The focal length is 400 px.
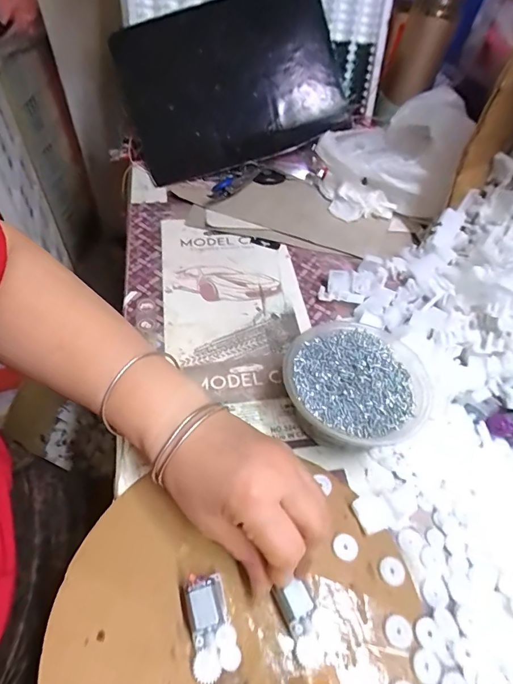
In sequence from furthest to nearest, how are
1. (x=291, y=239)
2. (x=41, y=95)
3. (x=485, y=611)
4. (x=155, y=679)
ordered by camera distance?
(x=41, y=95) → (x=291, y=239) → (x=485, y=611) → (x=155, y=679)

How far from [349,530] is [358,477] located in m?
0.040

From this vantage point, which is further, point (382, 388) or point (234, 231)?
point (234, 231)

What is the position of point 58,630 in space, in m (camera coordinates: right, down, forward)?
(-0.119, 0.173, 0.237)

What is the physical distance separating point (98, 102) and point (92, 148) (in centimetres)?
12.3

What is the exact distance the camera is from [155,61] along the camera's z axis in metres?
0.552

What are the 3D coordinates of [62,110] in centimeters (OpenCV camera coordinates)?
(-52.9, -62.9, 107.9)

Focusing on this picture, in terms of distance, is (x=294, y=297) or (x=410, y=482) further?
(x=294, y=297)

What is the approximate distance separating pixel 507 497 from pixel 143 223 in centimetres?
45.5

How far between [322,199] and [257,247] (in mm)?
137

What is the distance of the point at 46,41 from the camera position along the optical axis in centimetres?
99.8

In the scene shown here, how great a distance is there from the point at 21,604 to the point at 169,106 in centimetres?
57.8

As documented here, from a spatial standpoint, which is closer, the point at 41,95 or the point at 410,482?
the point at 410,482

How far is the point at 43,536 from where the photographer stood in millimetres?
347

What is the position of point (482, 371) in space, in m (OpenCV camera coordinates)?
(0.204, 0.026, 0.359)

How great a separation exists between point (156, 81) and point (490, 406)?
0.583 m

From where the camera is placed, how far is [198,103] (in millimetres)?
558

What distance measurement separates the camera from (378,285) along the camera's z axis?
40.9 centimetres

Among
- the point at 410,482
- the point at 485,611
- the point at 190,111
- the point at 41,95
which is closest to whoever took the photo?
the point at 485,611

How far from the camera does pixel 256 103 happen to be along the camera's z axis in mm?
545

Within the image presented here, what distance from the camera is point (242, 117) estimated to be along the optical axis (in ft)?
1.814

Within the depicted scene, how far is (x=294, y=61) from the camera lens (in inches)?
21.17

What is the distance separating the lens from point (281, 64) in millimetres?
547
